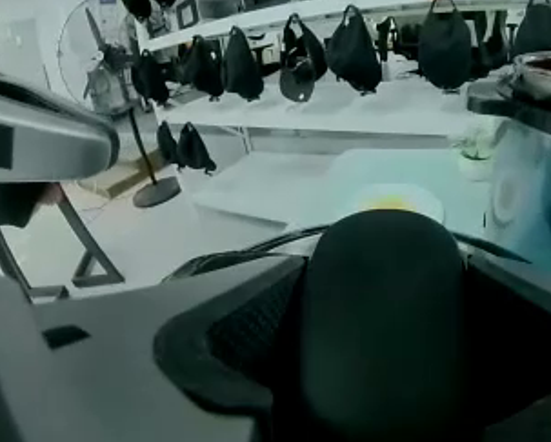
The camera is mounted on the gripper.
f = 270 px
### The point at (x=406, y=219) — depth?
11.2 centimeters

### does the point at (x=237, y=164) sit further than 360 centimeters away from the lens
no

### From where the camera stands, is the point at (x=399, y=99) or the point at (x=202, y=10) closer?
the point at (x=399, y=99)

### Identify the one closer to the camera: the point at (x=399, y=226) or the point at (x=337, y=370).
the point at (x=337, y=370)

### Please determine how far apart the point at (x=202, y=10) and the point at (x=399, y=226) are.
137.9 centimeters

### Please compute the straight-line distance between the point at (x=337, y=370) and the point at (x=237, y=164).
191.5 centimeters

